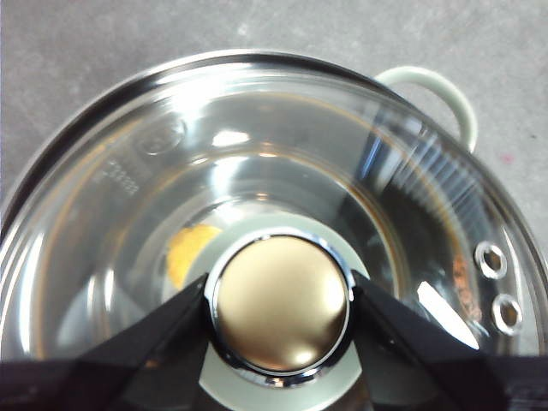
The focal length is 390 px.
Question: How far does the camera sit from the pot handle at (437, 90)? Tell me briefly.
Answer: About 23.2 centimeters.

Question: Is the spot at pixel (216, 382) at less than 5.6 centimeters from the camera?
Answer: no

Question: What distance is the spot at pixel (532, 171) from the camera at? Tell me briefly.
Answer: The depth is 35.3 centimeters.

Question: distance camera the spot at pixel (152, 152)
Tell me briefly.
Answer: The depth is 17.8 centimeters.

